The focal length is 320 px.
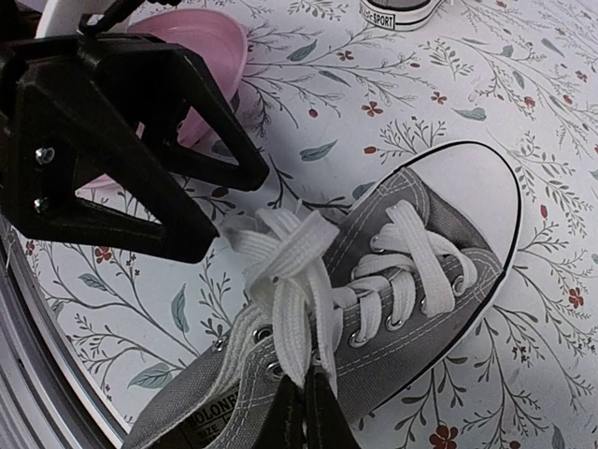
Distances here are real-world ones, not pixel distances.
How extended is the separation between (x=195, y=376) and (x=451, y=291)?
10.4 cm

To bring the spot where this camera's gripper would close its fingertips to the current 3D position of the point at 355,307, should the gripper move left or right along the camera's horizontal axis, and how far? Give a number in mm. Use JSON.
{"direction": "right", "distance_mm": 18}

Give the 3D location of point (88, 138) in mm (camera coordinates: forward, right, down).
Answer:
(74, -60, -24)

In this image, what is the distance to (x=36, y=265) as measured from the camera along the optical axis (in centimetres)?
19.6

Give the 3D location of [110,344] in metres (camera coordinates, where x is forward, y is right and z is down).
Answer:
(0.170, -0.122, 0.078)

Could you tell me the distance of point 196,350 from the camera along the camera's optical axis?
6.51 inches

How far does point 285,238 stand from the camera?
101mm

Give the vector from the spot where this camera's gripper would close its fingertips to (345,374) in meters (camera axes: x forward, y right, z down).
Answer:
(0.016, 0.015, 0.004)

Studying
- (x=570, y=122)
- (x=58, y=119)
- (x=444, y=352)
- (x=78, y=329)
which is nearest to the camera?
(x=58, y=119)

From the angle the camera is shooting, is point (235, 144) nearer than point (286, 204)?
Yes

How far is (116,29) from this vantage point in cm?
11.4

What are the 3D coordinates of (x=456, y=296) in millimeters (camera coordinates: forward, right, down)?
(120, 65, 31)

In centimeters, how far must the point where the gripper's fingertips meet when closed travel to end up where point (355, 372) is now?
2.6

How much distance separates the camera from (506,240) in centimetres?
13.5

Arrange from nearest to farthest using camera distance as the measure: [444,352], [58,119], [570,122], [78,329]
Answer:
[58,119], [444,352], [78,329], [570,122]

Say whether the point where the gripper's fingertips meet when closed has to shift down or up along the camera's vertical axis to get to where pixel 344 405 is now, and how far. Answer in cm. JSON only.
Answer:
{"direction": "down", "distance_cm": 1.9}

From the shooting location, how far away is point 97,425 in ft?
0.51

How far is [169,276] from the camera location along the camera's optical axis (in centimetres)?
18.3

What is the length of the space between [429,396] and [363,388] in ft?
0.20

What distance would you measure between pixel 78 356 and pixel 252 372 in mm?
156

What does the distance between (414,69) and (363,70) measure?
0.04 m

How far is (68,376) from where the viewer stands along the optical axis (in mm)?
165

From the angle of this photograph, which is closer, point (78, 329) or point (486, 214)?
point (486, 214)

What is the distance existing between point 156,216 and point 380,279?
0.08 metres

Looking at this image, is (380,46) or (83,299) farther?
(380,46)

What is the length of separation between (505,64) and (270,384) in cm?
30.4

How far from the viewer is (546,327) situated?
14.6cm
